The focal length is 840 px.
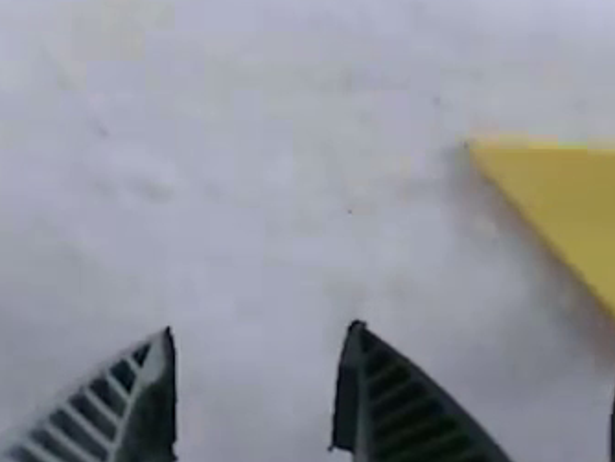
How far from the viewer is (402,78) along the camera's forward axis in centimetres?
14.5

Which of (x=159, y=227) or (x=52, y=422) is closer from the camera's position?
(x=52, y=422)

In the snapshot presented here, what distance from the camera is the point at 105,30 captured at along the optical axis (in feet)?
0.456

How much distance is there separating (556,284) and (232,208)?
5.7 cm

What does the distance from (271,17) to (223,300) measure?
0.050 meters

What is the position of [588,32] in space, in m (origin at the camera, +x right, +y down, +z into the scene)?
(0.047, -0.034, 0.147)

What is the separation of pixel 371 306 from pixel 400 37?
46 millimetres

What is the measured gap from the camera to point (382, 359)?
0.396 feet

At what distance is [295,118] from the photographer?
0.144 meters

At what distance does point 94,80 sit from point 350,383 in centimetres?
6.7

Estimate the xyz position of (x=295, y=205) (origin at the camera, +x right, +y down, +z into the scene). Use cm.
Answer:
(-0.2, -0.4, 14.6)

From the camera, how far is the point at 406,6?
0.144 meters

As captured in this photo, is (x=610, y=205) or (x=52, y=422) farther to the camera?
(x=610, y=205)

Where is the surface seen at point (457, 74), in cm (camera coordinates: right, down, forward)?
(2.5, -2.7, 14.6)

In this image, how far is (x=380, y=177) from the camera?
0.146m

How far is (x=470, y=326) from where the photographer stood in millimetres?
150

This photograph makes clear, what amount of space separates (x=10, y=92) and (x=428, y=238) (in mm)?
76

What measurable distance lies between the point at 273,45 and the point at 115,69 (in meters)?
0.027

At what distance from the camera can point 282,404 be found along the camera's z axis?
149 millimetres

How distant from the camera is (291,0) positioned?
14.2 centimetres
